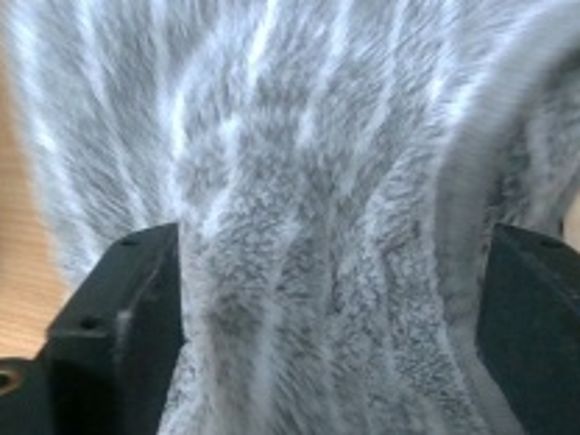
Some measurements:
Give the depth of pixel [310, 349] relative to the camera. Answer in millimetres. Somewhere near 141 mm.
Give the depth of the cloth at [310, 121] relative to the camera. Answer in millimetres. Somewhere near 174 mm.
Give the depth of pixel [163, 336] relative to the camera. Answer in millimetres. Somewhere near 91 mm.
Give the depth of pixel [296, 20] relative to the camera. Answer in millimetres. Somewhere near 187 mm.
